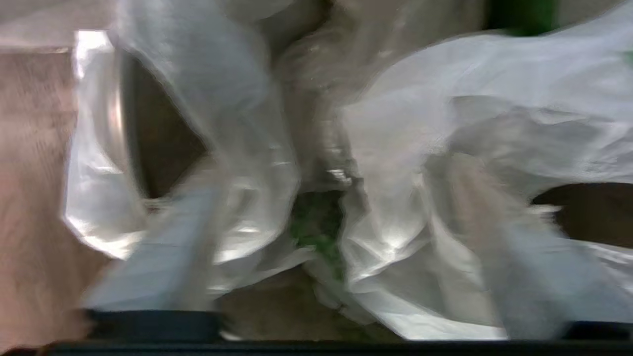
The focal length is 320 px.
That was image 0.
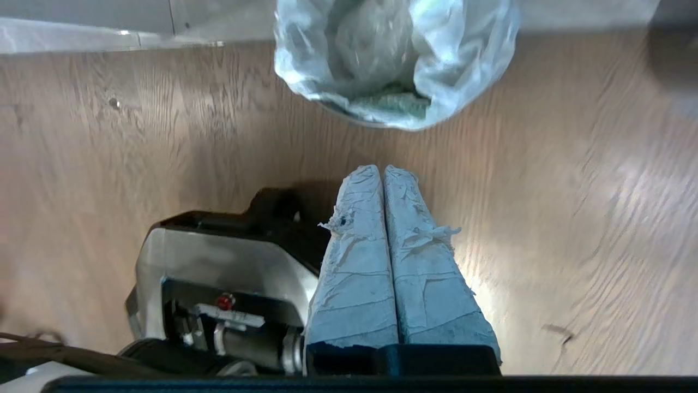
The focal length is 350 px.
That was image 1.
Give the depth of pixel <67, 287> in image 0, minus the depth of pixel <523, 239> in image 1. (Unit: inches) -4.3 in
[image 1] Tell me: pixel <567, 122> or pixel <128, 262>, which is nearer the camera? pixel <567, 122>
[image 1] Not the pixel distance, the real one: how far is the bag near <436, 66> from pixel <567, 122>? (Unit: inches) ~13.8 in
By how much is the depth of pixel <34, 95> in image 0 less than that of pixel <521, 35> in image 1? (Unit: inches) 4.2 in
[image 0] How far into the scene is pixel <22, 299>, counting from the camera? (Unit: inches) ~20.8 in
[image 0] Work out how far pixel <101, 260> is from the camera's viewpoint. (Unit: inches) ~19.1 in
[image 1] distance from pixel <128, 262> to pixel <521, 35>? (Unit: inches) ~44.7 in
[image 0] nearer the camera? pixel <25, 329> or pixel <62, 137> pixel <62, 137>
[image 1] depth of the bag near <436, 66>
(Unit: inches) ~11.7 in
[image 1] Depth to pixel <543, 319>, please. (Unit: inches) ~25.8 in
